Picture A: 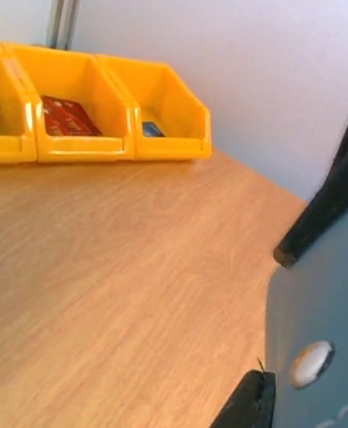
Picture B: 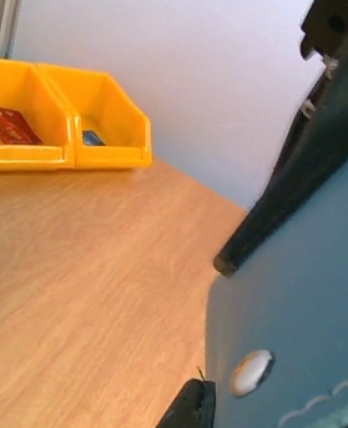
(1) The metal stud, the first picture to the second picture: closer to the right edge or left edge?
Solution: Left edge.
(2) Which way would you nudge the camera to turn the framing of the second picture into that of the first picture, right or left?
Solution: Left.
